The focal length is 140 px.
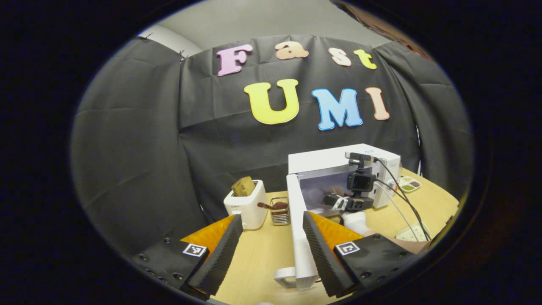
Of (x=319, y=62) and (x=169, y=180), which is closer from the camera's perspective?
(x=169, y=180)

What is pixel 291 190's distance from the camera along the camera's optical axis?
321mm

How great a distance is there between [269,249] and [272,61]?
1.219 metres

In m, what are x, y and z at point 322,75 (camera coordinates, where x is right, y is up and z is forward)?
(0.370, 0.647, 0.761)

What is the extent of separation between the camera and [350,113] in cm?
79.1

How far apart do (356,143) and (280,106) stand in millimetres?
603

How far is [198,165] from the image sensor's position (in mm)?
782

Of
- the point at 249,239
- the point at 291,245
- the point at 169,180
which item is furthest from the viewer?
the point at 169,180

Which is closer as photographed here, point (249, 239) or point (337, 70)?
point (249, 239)

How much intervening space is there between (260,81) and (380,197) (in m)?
0.985

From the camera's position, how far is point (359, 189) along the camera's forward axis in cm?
29.7

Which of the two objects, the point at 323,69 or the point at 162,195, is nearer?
the point at 162,195

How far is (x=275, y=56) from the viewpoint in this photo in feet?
2.494

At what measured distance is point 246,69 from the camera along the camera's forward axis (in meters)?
0.769

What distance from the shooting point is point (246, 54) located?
2.478ft

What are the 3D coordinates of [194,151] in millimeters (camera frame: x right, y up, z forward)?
(-493, 21, 771)

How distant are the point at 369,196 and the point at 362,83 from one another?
3.170 ft

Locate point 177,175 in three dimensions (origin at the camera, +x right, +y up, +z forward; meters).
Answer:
(-0.559, -0.141, 0.660)

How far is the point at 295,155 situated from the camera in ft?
2.164

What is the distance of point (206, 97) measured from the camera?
2.510 feet

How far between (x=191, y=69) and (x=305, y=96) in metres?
0.947

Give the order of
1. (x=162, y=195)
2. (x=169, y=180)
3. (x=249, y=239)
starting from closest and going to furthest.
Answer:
(x=249, y=239), (x=162, y=195), (x=169, y=180)

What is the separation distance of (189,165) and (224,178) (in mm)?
263
